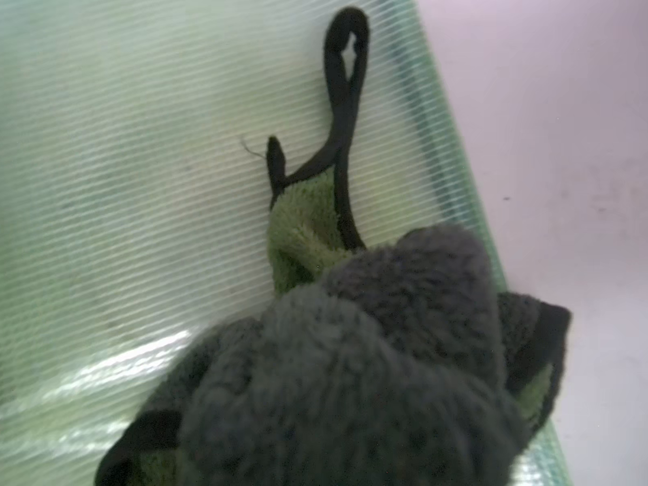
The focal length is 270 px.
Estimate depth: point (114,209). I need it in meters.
~0.096 metres
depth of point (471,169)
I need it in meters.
~0.120 metres
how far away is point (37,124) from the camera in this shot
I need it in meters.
~0.093 metres
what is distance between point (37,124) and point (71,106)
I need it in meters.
~0.014 metres
